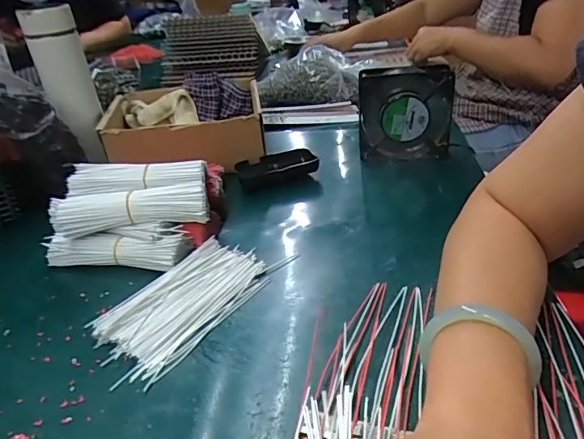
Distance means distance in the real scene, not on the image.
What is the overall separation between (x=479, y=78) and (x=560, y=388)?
95.0 centimetres

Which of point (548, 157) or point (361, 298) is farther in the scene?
point (361, 298)

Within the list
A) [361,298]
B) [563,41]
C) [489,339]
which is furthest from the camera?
[563,41]

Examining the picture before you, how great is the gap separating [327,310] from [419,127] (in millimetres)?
327

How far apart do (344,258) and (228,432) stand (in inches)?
7.96

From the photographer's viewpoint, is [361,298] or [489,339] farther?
[361,298]

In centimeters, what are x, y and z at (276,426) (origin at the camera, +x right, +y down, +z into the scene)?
(-1.0, 13.5, 29.8)

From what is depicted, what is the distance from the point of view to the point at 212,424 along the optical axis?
0.30 m

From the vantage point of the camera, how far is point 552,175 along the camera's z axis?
0.33 m

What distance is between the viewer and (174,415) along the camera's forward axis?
0.31 m

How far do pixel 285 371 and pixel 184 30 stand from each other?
1117 millimetres

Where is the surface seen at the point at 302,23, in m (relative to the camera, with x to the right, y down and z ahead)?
(0.038, -0.681, 1.582)

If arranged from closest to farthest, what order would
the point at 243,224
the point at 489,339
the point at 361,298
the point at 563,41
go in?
the point at 489,339
the point at 361,298
the point at 243,224
the point at 563,41

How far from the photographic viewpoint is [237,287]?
1.376ft

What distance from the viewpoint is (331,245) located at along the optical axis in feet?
1.55

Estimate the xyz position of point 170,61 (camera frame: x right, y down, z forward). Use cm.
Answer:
(-29.7, -38.4, 111.1)

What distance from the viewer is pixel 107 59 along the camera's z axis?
1387 millimetres

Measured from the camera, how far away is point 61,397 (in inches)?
13.00

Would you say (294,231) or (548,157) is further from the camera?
(294,231)

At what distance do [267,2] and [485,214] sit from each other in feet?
4.89

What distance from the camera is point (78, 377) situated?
346 millimetres

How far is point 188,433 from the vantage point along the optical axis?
298mm

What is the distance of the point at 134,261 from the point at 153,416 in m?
0.18
